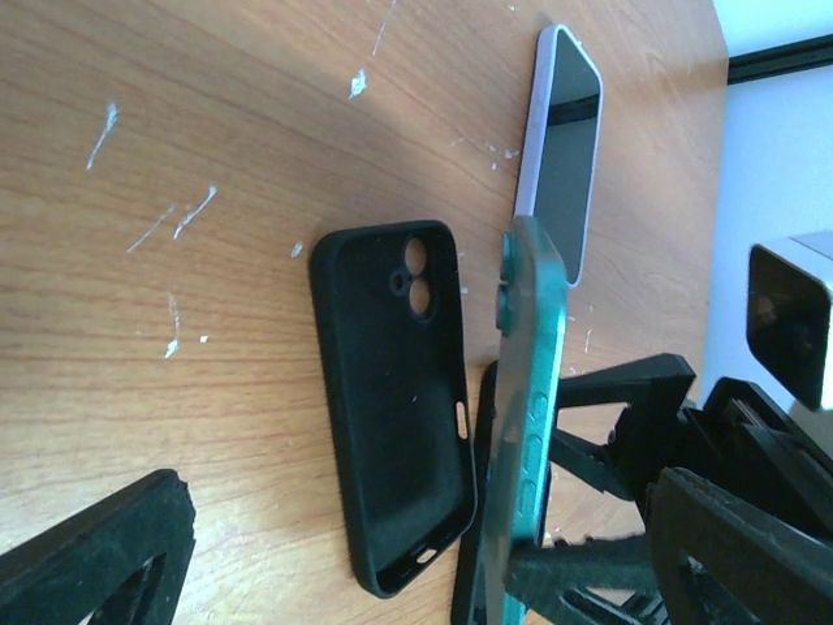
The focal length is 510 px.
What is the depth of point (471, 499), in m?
0.257
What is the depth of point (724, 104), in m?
0.728
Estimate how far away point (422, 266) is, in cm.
23.0
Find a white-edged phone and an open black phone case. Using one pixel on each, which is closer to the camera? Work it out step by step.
White-edged phone: pixel (565, 143), depth: about 30.9 cm
Open black phone case: pixel (391, 416), depth: about 21.4 cm
Depths: 21.4 < 30.9
Closer: open black phone case
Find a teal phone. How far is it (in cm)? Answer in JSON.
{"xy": [529, 416], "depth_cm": 12.3}
